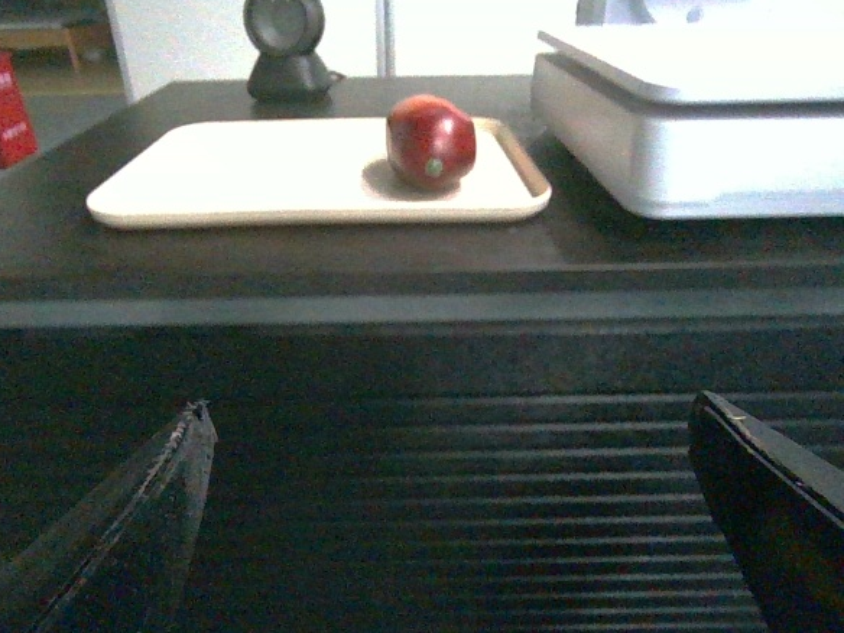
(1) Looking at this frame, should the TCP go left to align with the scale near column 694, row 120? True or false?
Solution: False
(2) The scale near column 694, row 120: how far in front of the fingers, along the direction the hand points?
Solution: 22.7 centimeters forward.
